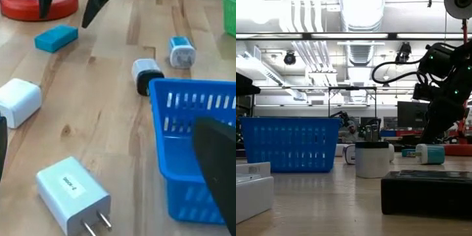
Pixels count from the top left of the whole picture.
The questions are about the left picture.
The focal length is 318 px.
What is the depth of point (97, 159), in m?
0.28
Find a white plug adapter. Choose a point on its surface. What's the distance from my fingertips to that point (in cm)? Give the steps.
Where the fingertips would meet: pixel (102, 127), depth ~ 11.0 cm
White plug adapter: pixel (72, 194), depth ~ 21.7 cm
Forward = object depth - fingertip depth = 21.7 - 11.0 = 10.7 cm
Right of the fingertips ~ -1.0 cm
Down from the fingertips ~ 6.5 cm
Straight-line distance = sqrt(forward**2 + right**2 + down**2) = sqrt(10.7**2 + (-1.0)**2 + 6.5**2) = 12.6 cm
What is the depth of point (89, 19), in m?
0.45
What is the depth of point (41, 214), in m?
0.23
